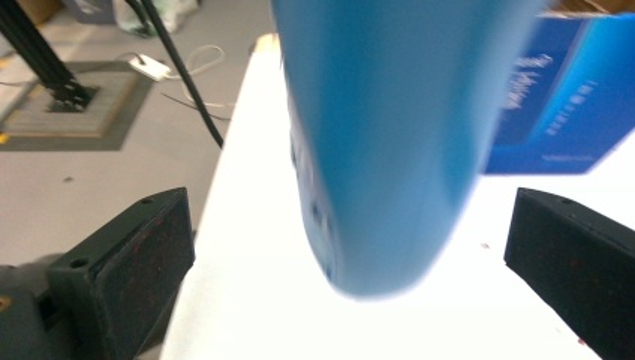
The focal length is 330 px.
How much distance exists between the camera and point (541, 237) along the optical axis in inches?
2.96

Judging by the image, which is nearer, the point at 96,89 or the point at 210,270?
the point at 210,270

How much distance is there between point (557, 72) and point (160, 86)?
66.06 inches

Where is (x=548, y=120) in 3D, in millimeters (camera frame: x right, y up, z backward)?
(193, 49, -269)

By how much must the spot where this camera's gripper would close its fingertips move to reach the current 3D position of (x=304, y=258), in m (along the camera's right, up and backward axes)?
(-0.019, -0.062, -0.168)

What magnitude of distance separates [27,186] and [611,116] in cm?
162.5

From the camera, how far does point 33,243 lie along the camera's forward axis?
3.467 feet

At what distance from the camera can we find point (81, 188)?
47.27 inches

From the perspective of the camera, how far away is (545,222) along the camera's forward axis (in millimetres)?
73

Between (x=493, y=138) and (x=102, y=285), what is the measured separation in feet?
1.01

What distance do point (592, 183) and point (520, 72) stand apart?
0.18 metres

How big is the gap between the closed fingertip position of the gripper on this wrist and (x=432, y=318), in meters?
0.19

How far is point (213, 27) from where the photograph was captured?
185.8cm

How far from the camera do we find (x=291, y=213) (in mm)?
309

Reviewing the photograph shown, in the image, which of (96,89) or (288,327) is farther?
(96,89)

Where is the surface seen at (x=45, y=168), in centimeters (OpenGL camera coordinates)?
(-106.1, 4.2, -126.2)

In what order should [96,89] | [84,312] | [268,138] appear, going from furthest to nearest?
[96,89] > [268,138] > [84,312]

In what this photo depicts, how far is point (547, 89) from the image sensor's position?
24.3 centimetres

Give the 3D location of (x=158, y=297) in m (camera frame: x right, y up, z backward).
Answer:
(-0.036, -0.027, -0.073)

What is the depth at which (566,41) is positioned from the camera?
0.21m

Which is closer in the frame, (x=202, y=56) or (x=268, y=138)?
(x=268, y=138)

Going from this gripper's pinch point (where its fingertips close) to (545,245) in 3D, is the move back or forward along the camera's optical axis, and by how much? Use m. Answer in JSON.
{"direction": "back", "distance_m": 0.038}

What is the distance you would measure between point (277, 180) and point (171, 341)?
165mm

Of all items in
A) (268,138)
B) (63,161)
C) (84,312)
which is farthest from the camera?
(63,161)

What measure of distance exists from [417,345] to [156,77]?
175.3 centimetres

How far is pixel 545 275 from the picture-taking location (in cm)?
7.6

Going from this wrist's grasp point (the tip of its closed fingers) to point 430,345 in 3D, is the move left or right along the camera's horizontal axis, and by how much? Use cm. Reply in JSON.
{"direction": "right", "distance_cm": 7.4}
